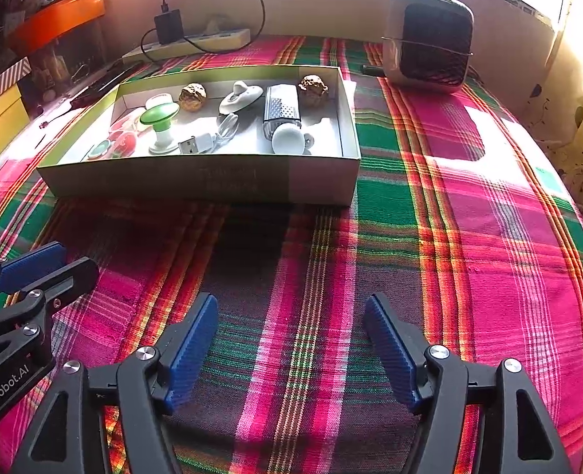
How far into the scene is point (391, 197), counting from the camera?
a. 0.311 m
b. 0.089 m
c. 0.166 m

c.

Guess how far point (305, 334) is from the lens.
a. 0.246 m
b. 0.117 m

b.

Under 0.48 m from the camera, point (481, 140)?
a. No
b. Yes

b.

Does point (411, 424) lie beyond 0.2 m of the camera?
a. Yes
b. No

b.

